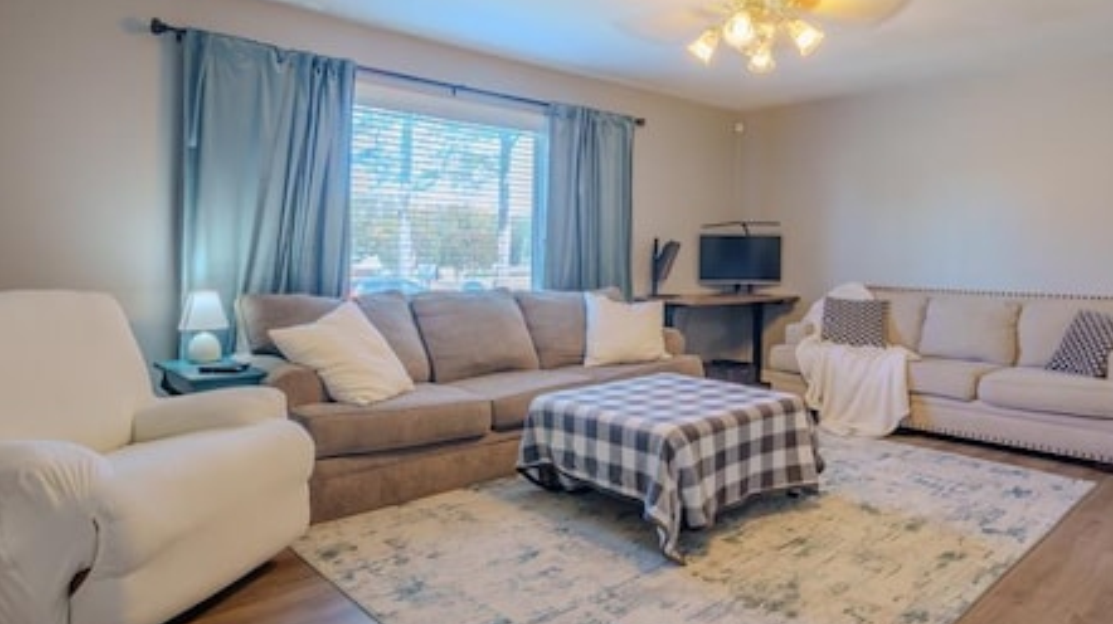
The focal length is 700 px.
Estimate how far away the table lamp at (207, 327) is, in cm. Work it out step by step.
Endpoints: (212, 289), (197, 364)
Actual span ≈ 32.9 cm
Apparent span = √((212 − 197)² + (364 − 289)²) = 76 px
Distance = focal length × actual span ÷ apparent span = 700 × 32.9 ÷ 76 = 303.0 cm
